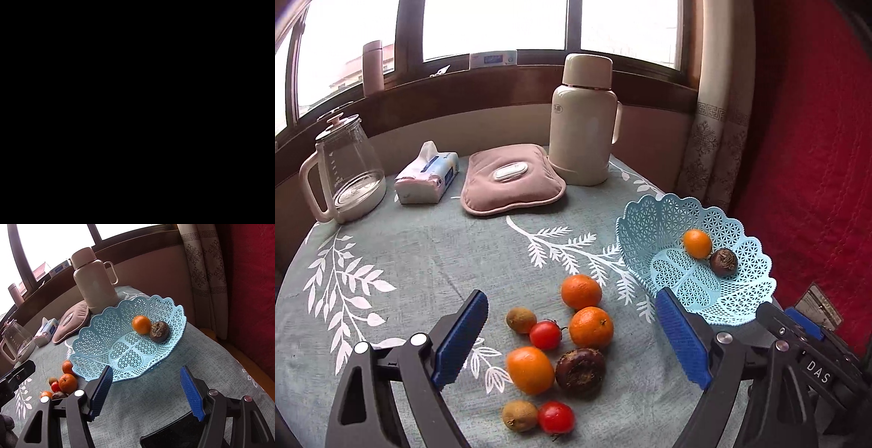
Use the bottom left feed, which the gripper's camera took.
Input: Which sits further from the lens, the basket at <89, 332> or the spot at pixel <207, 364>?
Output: The basket at <89, 332>
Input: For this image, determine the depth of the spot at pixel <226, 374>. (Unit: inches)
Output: Around 5.3 inches
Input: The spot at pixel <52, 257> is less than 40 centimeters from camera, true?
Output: No
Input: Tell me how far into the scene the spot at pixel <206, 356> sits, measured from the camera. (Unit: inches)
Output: Around 6.6 inches
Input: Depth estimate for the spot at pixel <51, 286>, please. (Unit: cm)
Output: Around 54.7 centimeters
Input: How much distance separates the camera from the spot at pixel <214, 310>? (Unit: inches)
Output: Around 32.8 inches
